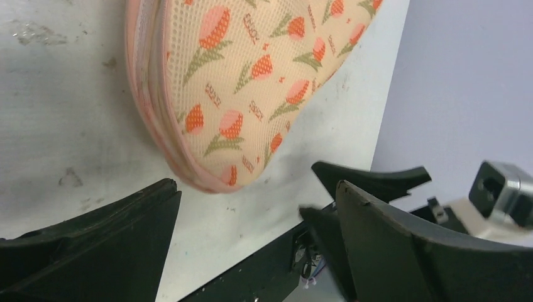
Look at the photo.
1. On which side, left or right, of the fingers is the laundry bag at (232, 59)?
left
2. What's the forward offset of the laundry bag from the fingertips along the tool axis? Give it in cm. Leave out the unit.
8.3
